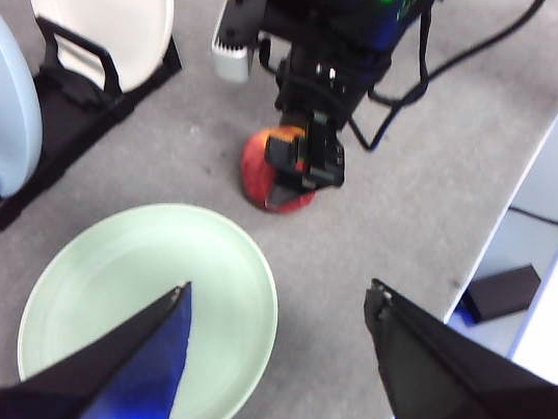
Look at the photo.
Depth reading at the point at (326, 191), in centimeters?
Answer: approx. 44.9 cm
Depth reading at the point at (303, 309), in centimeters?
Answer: approx. 39.3 cm
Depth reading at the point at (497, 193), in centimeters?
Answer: approx. 43.9 cm
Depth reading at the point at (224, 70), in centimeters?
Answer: approx. 31.8 cm
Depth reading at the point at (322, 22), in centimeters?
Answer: approx. 28.7 cm
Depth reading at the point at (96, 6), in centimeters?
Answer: approx. 49.3 cm
